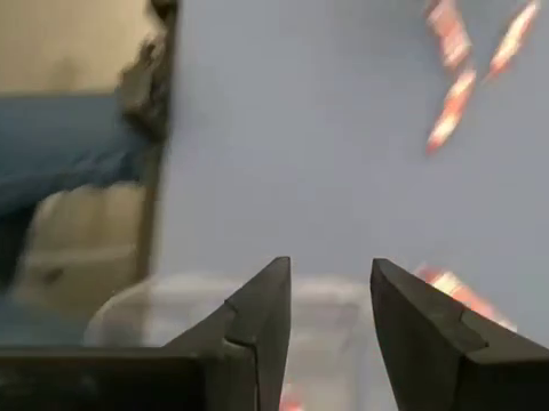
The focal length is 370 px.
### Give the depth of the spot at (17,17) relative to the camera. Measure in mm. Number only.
1610

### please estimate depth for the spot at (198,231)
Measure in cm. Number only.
31.1

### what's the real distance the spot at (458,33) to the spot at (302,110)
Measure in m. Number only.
0.168

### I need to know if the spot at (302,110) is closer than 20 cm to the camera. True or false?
false

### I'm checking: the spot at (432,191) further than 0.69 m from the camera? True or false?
false

